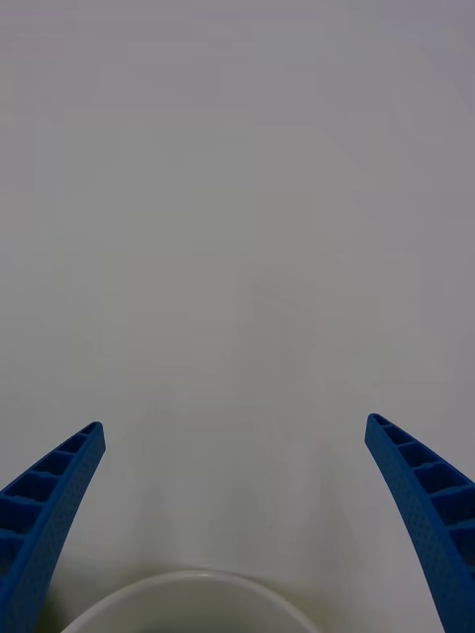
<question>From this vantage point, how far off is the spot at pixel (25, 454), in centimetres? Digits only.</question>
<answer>27.1</answer>
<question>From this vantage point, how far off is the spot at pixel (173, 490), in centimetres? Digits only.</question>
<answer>26.5</answer>
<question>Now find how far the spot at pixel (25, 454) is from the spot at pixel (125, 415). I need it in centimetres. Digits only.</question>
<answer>8.1</answer>
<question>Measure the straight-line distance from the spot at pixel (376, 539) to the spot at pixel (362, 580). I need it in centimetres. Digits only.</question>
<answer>3.5</answer>
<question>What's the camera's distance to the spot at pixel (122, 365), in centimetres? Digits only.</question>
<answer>25.5</answer>
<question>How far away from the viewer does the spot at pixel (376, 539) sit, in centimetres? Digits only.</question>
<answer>25.6</answer>
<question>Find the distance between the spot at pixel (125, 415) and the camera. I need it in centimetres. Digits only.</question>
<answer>25.9</answer>
